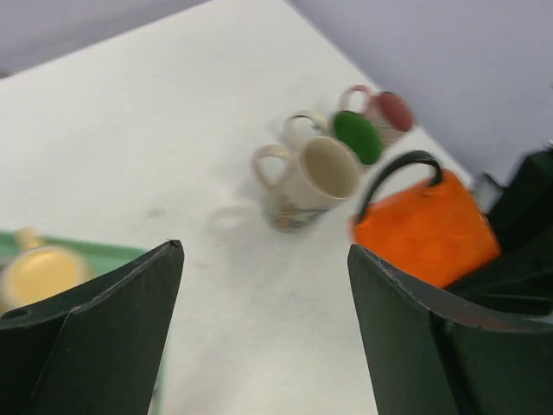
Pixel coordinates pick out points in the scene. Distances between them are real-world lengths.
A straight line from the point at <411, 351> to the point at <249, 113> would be 0.558 m long.
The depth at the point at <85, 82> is 0.483 m.
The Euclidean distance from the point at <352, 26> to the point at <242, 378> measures 0.779 m.
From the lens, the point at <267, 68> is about 0.663 m away.
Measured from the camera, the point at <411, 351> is 0.079 m away.
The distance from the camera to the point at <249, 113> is 0.593 m.
